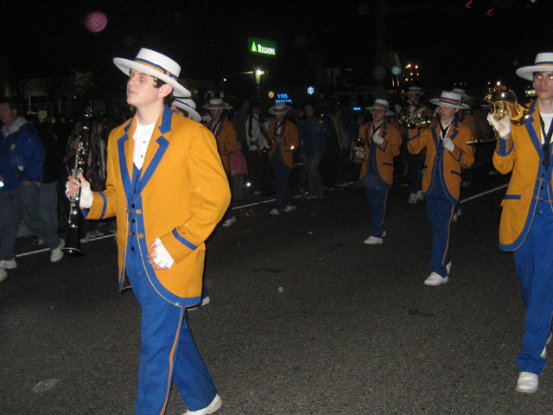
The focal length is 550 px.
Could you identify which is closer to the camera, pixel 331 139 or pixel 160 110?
pixel 160 110

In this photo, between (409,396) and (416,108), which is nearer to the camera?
(409,396)

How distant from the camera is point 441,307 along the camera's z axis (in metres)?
5.44

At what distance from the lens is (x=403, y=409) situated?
140 inches

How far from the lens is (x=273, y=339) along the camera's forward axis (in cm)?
478

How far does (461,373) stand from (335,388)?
0.98 metres

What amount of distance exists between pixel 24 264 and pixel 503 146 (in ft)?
20.0

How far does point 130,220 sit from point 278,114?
841cm

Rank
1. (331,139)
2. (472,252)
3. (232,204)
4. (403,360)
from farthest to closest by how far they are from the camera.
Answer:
(331,139) → (232,204) → (472,252) → (403,360)

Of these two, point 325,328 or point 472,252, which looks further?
point 472,252

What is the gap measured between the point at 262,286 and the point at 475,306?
2.29 m

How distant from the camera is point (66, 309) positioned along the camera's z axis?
18.4 ft

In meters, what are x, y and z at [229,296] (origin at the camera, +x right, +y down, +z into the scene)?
(-0.50, 0.95, 5.93)

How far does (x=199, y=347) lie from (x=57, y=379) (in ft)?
3.61

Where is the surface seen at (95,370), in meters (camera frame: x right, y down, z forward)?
(-1.37, 1.24, 4.25)

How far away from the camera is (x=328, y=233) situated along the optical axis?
883 centimetres

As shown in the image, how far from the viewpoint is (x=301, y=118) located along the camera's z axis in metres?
13.6

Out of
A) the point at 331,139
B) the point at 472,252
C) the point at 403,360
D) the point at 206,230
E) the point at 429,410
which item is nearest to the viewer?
the point at 206,230

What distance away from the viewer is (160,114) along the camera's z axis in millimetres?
3065

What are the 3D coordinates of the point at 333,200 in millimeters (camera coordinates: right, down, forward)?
(1260, -163, 12283)

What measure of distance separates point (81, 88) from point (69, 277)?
4430 cm

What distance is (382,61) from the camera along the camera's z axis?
17.7m

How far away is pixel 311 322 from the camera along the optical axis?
515 centimetres
